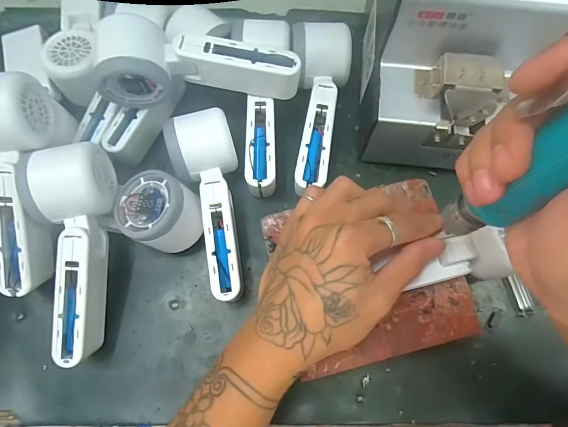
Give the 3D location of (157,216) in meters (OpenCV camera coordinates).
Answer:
(-0.098, 0.002, 0.299)

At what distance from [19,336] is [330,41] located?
0.375 meters

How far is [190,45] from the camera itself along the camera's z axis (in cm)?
30.9

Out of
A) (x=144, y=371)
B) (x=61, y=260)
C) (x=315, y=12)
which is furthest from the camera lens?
(x=315, y=12)

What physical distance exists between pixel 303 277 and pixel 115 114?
0.759 ft

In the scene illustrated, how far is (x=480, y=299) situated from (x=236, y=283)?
8.31 inches

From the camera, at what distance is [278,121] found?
1.243 ft

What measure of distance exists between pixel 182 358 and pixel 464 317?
0.227 metres

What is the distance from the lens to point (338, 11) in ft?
1.375

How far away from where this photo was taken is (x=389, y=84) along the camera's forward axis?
1.005ft

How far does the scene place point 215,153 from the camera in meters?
0.329

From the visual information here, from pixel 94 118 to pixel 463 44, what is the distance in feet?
1.044

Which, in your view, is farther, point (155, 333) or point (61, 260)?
point (155, 333)

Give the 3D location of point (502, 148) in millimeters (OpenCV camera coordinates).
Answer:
(97, -29, 170)

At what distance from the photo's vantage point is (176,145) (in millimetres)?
319

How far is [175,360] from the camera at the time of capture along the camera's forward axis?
319 mm

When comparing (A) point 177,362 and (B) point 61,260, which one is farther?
(A) point 177,362

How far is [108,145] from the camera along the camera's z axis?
1.110 ft

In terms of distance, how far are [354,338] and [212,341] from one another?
0.135 metres

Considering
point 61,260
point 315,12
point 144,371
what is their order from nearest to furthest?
point 61,260 → point 144,371 → point 315,12

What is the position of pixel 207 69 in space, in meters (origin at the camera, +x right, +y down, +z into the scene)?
(-0.064, -0.120, 0.320)

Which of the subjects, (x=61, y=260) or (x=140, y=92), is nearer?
(x=61, y=260)

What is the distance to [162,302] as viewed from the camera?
33.3cm
